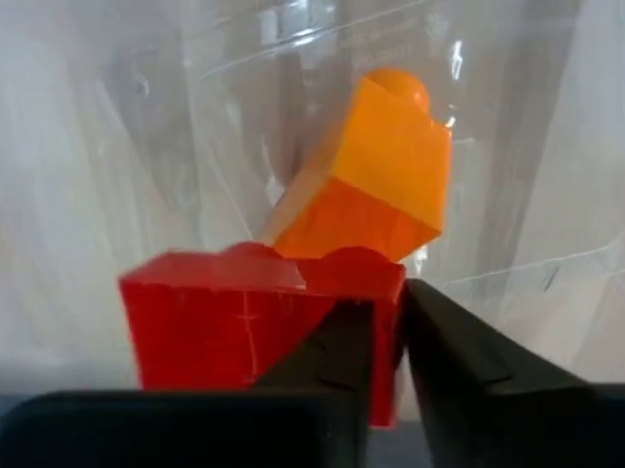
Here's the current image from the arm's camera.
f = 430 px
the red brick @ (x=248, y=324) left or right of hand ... left
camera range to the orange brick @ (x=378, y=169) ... 4.0 inches
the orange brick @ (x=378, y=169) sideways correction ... 0.2 inches left
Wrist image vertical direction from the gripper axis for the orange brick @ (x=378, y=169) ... up
